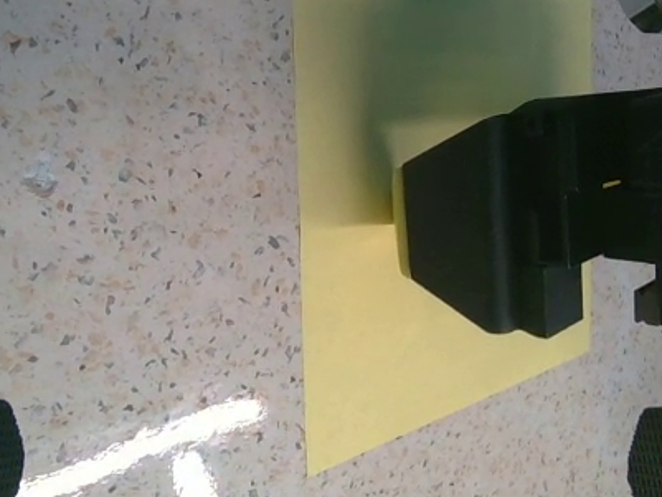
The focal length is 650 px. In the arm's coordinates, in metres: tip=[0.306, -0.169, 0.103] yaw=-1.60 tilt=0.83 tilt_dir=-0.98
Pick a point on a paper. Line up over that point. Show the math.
Paper: at (426, 33)
Where the gripper would land: (83, 324)
Offset right in the image ~ 0.130 m
Offset up in the image ~ 0.092 m
Image right, in the arm's axes = (cos(yaw), sin(yaw)) = (cos(-1.60), sin(-1.60)) = (-0.029, -1.000)
Image up, in the arm's axes = (-sin(yaw), cos(yaw)) = (1.000, -0.029)
Move = offset right * image right + offset up * image up = 0.130 * (-0.029, -1.000) + 0.092 * (1.000, -0.029) = (0.088, -0.133) m
Goal = tip + move = (0.306, -0.169) + (0.088, -0.133) = (0.394, -0.302) m
Distance to move = sqrt(0.088**2 + (-0.133)**2) = 0.159 m
Lined up to begin with (within 0.02 m)? 0.159 >= 0.02, so no
